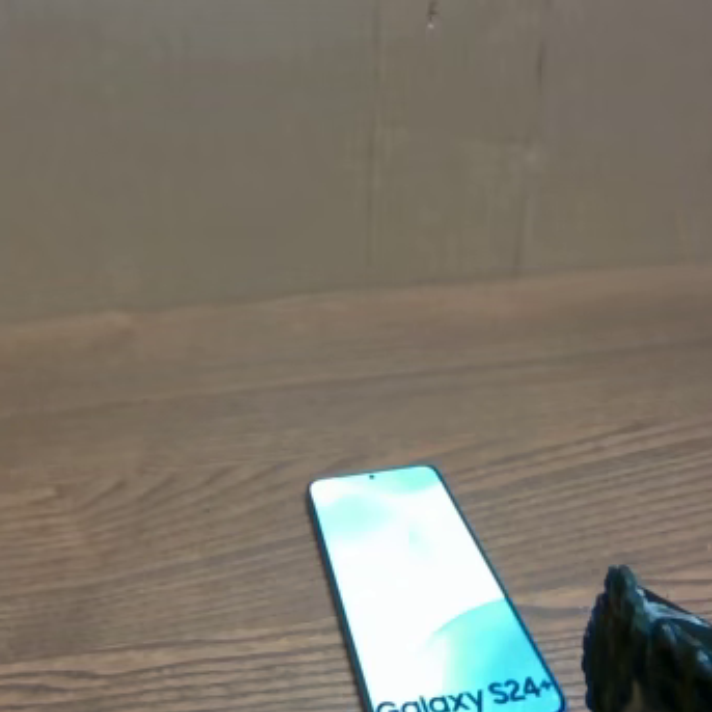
distance left right from fingers to the phone at [457, 686]? [millimeters] Just the number. Count right as positive. +70
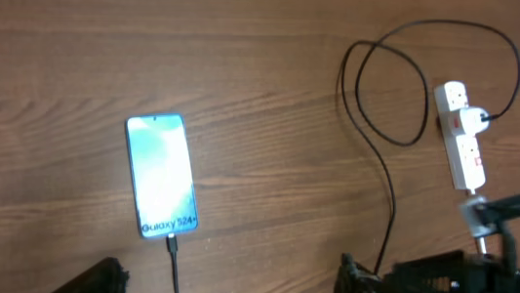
distance left right from fingers to the phone at [165, 197]? [millimeters] Just the number. Positive means right. -89
